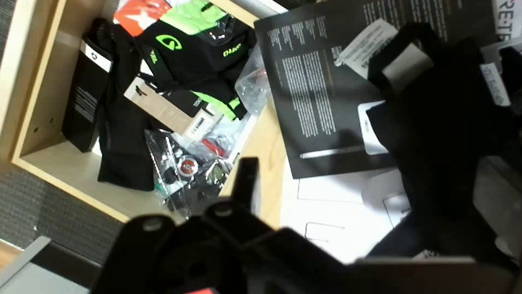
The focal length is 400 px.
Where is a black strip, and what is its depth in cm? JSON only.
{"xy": [60, 260], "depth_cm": 140.2}
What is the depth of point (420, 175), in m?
0.263
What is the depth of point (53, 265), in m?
1.380
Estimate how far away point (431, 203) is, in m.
0.266
